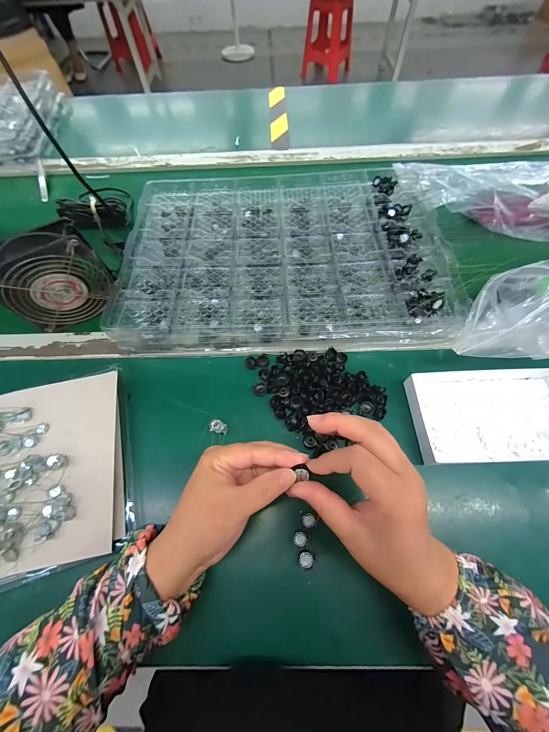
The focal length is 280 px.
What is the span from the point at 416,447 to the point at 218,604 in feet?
0.82

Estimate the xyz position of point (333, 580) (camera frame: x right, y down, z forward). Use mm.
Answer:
(55, 199, 256)

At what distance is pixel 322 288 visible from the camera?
0.37 m

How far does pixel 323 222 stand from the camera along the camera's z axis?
43.7cm

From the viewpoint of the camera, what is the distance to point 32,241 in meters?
0.34

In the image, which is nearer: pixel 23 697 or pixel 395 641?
pixel 23 697

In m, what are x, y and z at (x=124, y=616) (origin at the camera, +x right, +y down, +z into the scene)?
(-0.103, 0.171, 0.189)

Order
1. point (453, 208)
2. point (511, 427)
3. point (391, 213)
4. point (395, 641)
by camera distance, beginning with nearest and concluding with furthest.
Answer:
point (395, 641) → point (511, 427) → point (391, 213) → point (453, 208)

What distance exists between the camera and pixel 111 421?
306mm

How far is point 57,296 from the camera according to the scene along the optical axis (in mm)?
362

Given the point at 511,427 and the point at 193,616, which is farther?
the point at 511,427

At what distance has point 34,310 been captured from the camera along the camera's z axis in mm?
364

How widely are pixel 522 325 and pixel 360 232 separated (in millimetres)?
248

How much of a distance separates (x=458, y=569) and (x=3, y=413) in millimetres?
471

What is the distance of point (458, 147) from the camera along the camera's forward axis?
0.57 metres

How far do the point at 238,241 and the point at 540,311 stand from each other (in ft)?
1.22

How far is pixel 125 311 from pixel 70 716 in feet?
1.14

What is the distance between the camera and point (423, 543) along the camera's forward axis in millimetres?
181

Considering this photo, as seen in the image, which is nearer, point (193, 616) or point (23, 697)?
point (23, 697)

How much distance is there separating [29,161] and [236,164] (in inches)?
17.88

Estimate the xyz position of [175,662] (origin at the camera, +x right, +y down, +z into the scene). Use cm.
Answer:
(-8.2, 24.7, 23.0)

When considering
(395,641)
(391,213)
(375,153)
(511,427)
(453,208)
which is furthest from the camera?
(375,153)

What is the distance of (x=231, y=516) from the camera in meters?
0.19
